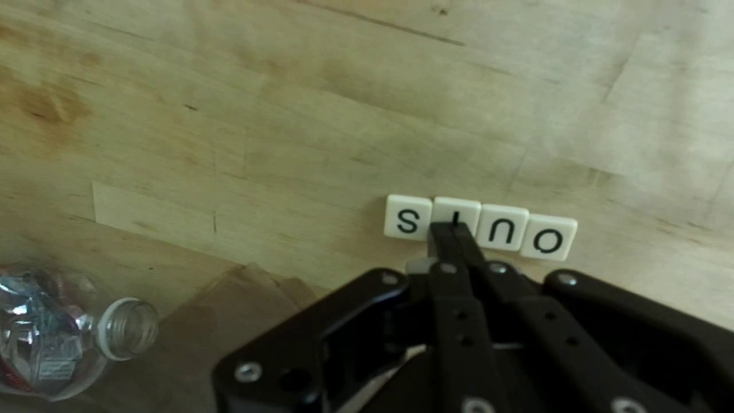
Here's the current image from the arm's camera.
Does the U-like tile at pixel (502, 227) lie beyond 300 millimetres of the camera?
nope
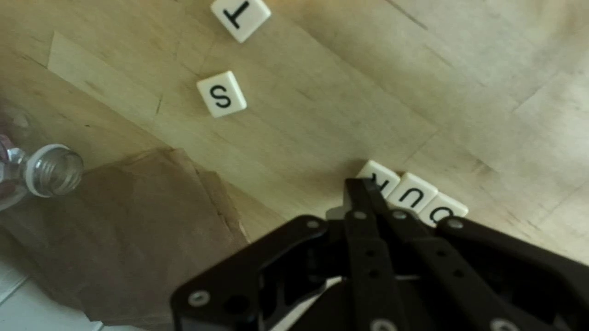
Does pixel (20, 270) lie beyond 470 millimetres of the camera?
nope
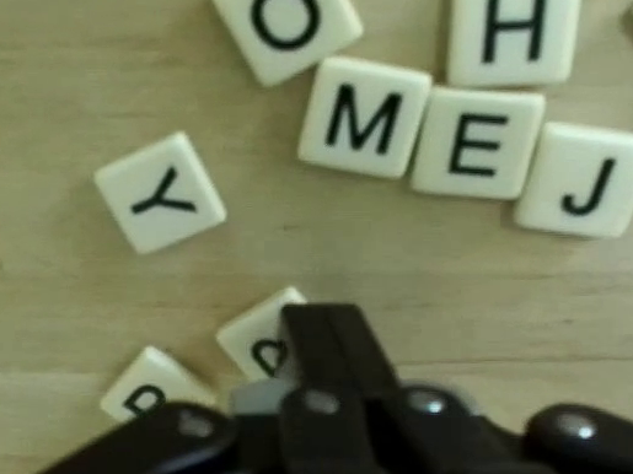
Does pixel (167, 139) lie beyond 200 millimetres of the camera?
nope
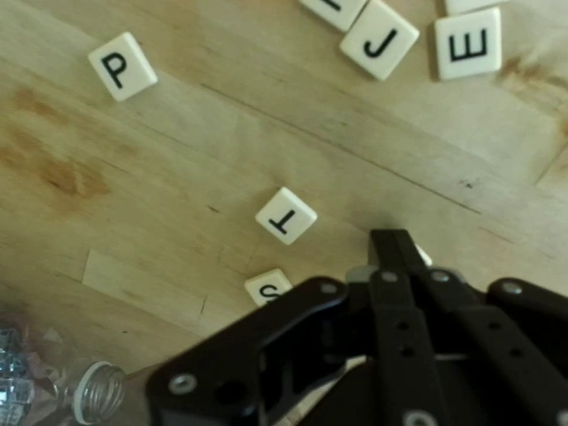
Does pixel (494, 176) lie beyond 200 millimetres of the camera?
nope
